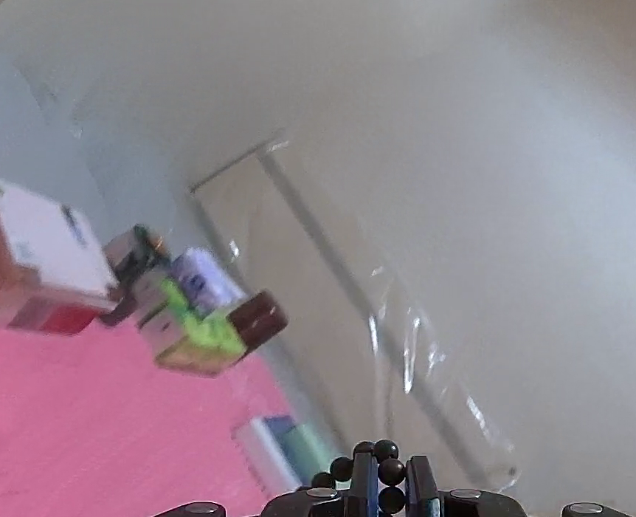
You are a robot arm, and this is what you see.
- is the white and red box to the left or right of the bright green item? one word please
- left
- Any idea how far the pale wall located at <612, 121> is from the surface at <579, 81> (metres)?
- About 0.2 m.
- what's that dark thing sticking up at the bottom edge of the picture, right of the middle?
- the gripper's black jaws
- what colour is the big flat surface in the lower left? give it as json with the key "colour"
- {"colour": "pink"}
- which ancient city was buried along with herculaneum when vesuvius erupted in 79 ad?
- pompeii
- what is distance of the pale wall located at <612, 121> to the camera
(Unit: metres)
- About 2.1 m.
